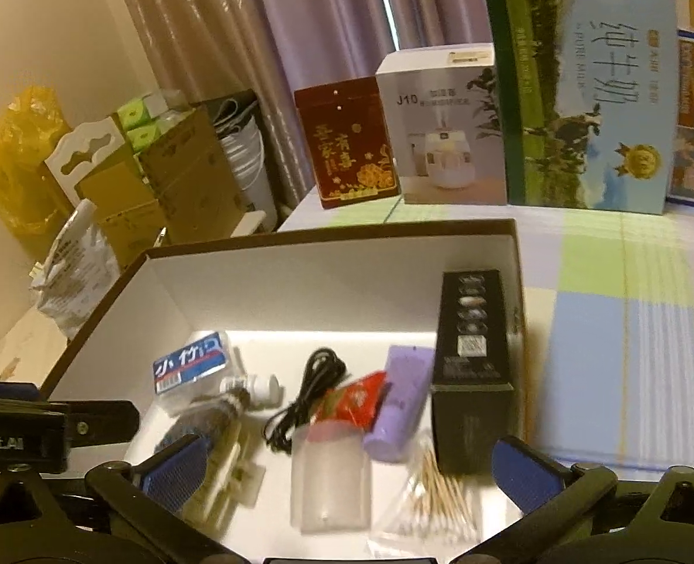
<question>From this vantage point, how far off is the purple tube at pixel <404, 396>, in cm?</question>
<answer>In camera coordinates, the purple tube at pixel <404, 396> has a depth of 31.3cm.</answer>
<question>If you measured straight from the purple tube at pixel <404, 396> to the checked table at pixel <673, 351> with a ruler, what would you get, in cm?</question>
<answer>The estimated distance from the checked table at pixel <673, 351> to the purple tube at pixel <404, 396> is 23.9cm.</answer>
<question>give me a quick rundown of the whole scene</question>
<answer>An open white-lined box with a brown rim holds small household items, with dark gripper parts along the bottom of the view. Behind it, some packages stand on a table with a checked cloth, in front of curtains. On the left there's a cardboard box and some plastic bags.</answer>
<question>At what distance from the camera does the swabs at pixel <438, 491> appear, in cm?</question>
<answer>The swabs at pixel <438, 491> has a depth from the camera of 25.3cm.</answer>
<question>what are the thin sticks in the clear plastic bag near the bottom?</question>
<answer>They look like cotton swabs.</answer>
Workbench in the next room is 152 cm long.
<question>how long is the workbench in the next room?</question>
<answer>The workbench is 152 cm long.</answer>
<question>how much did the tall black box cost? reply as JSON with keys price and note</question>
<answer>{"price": null, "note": "can't tell the cost from the photo"}</answer>
